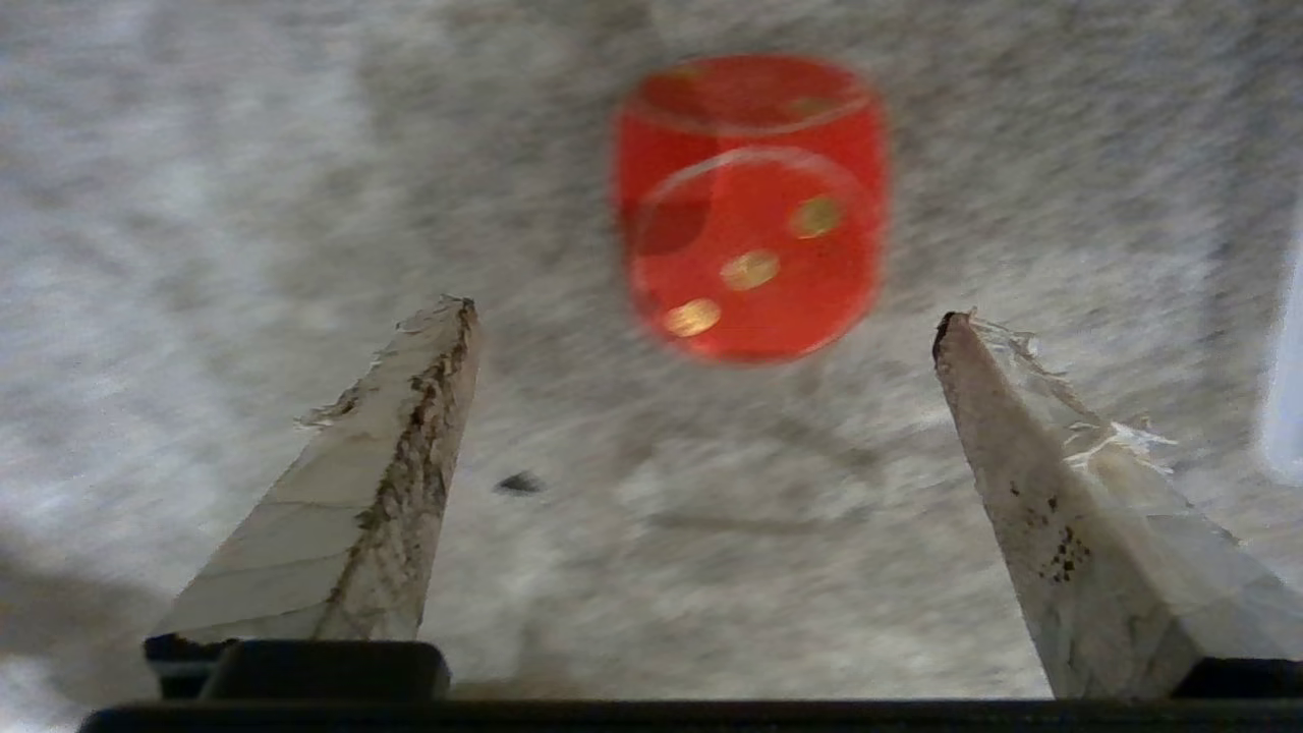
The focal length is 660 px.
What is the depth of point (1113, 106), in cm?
13.7
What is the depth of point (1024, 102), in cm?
13.9
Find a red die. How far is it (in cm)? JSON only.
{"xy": [749, 208], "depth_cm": 10.5}
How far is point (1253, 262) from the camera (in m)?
0.156
